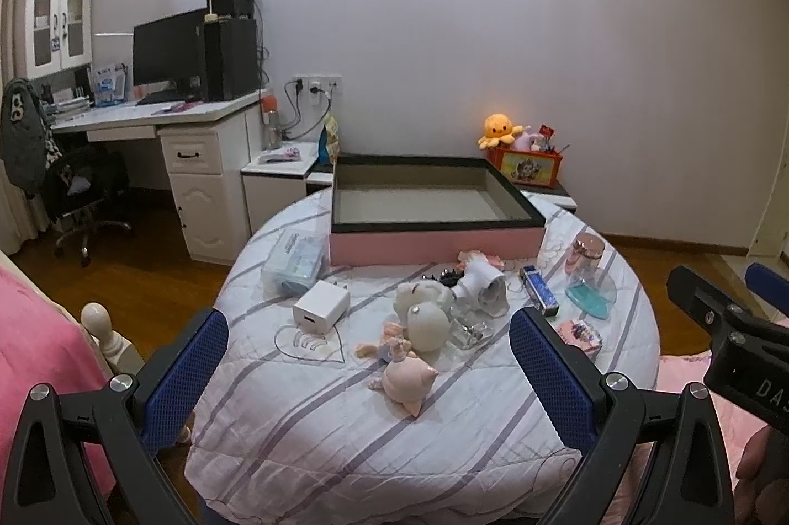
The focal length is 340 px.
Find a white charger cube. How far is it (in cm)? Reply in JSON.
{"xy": [322, 307], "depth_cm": 31.7}
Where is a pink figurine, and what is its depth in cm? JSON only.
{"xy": [406, 379], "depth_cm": 23.6}
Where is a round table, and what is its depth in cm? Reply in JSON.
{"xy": [319, 428], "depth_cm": 22.4}
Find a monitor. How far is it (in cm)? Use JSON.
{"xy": [170, 53], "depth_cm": 141.5}
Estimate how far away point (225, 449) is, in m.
0.229
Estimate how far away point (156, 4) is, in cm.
144.4
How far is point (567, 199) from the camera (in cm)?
130.0
